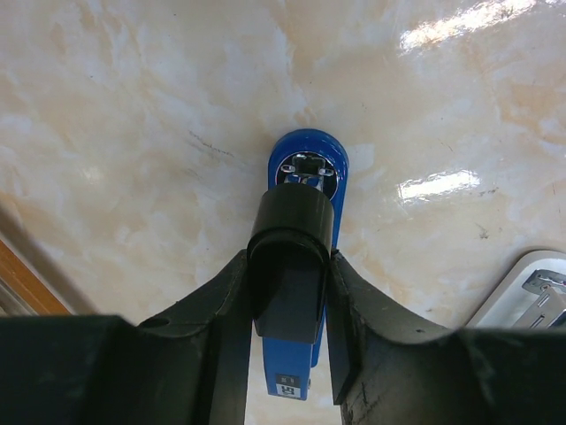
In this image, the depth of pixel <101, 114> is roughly seventeen centimetres.
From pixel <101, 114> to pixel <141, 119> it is two centimetres.
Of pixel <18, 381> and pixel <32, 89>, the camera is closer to pixel <18, 381>.
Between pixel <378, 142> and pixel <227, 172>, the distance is seven centimetres.
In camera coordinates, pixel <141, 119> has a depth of seventeen centimetres.
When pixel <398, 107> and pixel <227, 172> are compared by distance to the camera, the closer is pixel <398, 107>.
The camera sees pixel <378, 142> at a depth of fifteen centimetres.
